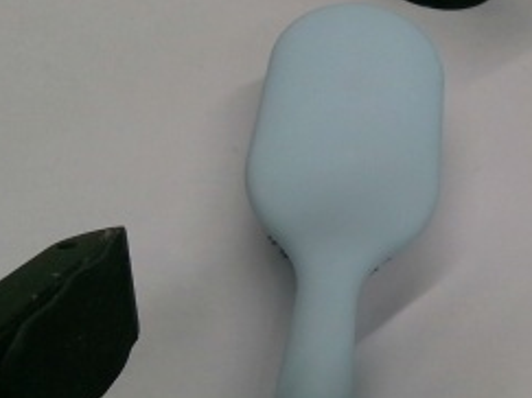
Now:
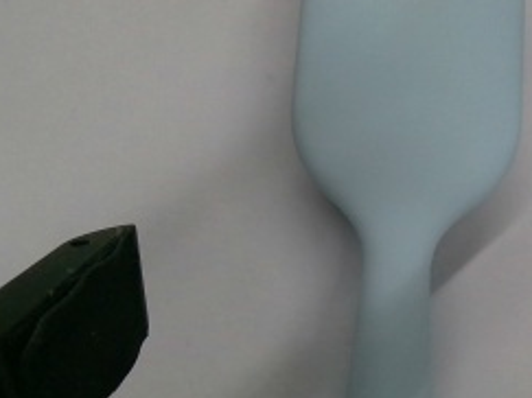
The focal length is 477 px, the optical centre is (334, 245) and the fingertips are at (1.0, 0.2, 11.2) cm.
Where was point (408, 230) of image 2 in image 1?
[338, 263]
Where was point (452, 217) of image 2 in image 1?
[380, 253]
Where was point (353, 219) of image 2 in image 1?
[291, 254]
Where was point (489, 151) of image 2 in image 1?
[412, 203]
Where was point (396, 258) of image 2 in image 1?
[326, 286]
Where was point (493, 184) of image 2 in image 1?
[418, 229]
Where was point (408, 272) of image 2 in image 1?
[337, 298]
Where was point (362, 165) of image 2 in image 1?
[302, 206]
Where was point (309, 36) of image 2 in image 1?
[267, 105]
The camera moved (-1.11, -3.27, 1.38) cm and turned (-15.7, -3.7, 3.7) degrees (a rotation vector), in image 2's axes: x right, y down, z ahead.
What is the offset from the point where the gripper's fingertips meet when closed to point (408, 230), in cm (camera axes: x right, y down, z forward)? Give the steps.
Match in image 1: (338, 263)
Lens distortion: small
Without the rotation = (338, 263) rotated by (15.7, 3.7, -3.7) degrees = (366, 129)
Disparity in y = 129 - 230 = -101 px
Pixels from centre = 129 - 245 = -116 px
Depth = (focal length * move down - pixels from centre * move ahead) / disparity = (477 * (-3.27) - (-116) * 1.38) / (-101) = (-1559.79 - (-160.08)) / (-101) = -1399.71 / (-101) = 13.9 cm
Right of the camera = (x - centre x) * depth / focal length = (408 - 334) * 13.9 / 477 = 2.2 cm
Down from the camera = (y - centre y) * depth / focal length = (230 - 245) * 13.9 / 477 = -0.4 cm
Offset = (right, down, depth) - fingertips = (2.2, -0.4, 13.9) - (1.0, 0.2, 11.2) = (1.2, -0.6, 2.7) cm
If I closed now, would that point be between the fingertips? no
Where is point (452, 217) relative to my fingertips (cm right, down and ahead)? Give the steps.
Match in image 1: (380, 253)
Lens distortion: small
Without the rotation = (380, 253) rotated by (15.7, 3.7, -3.7) degrees = (410, 115)
Disparity in y = 115 - 217 = -102 px
Pixels from centre = 115 - 245 = -130 px
Depth = (focal length * move down - pixels from centre * move ahead) / disparity = (477 * (-3.27) - (-130) * 1.38) / (-102) = (-1559.79 - (-179.4)) / (-102) = -1380.39 / (-102) = 13.5 cm
Right of the camera = (x - centre x) * depth / focal length = (452 - 334) * 13.5 / 477 = 3.3 cm
Down from the camera = (y - centre y) * depth / focal length = (217 - 245) * 13.5 / 477 = -0.8 cm
Offset = (right, down, depth) - fingertips = (3.3, -0.8, 13.5) - (1.0, 0.2, 11.2) = (2.3, -1.0, 2.3) cm
If I closed now, would that point be between the fingertips? no
